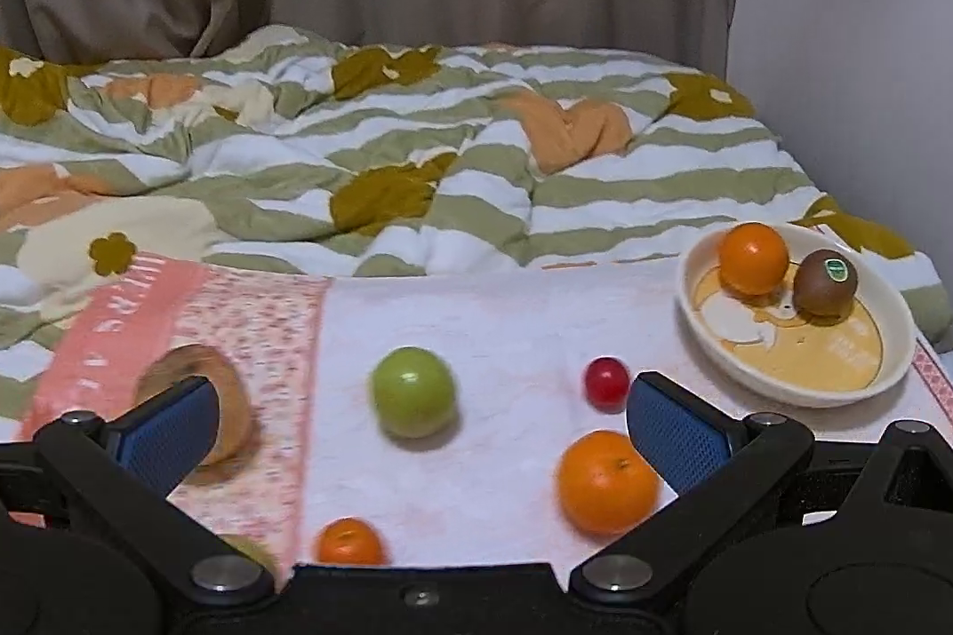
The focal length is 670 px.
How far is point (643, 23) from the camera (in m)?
1.574
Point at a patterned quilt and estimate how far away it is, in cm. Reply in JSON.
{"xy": [291, 152], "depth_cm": 101.2}
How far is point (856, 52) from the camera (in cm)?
98.8
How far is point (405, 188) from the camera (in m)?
0.918
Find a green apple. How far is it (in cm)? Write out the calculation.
Pixel: (414, 392)
Edge pixels: (398, 348), (427, 435)
Apparent size = √((427 − 398)² + (435 − 348)²) = 92 px
Real size ≈ 5.4 cm
Distance from the camera = focal length × real size / apparent size = 670 × 5.4 / 92 = 39.3 cm
